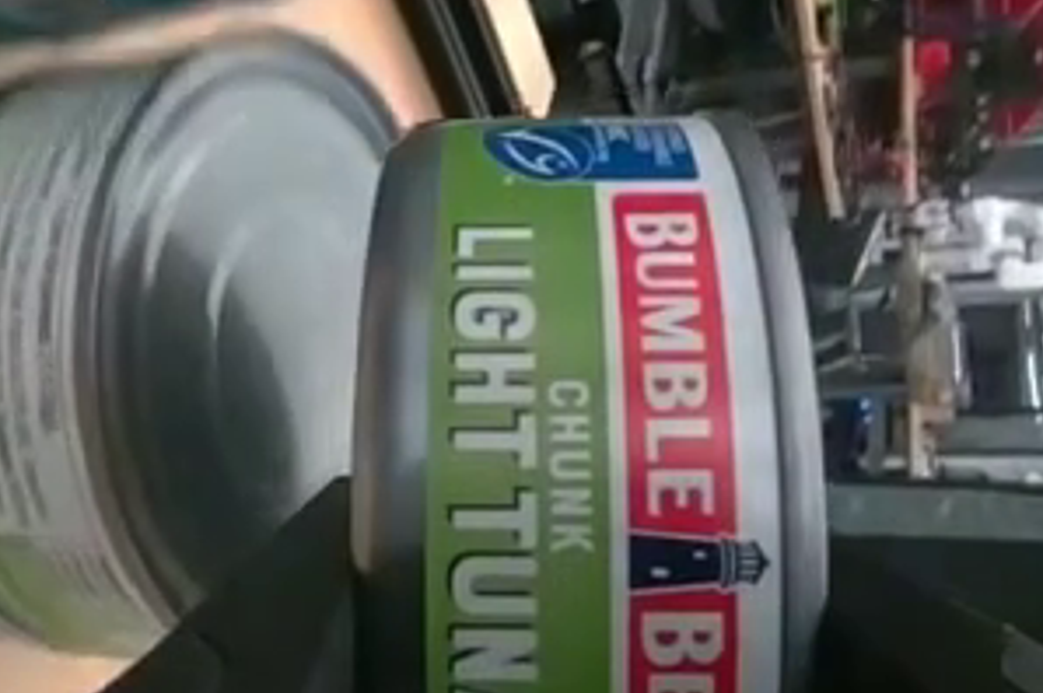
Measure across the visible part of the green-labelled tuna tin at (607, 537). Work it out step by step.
Physical size ≈ 3.4 cm
Opposite edges: (351, 537), (824, 537)
Size in pixels = 824 - 351 = 473 px
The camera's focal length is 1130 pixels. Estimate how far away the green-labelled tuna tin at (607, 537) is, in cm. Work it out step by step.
Depth = focal length · physical size / size in pixels = 1130 · 3.4 / 473 = 8.1 cm
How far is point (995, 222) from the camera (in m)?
3.250
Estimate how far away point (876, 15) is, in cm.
341.1
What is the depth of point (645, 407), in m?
0.082
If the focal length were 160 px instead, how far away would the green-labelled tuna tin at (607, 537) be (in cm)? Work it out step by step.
Depth = focal length · physical size / size in pixels = 160 · 3.4 / 473 = 1.2 cm
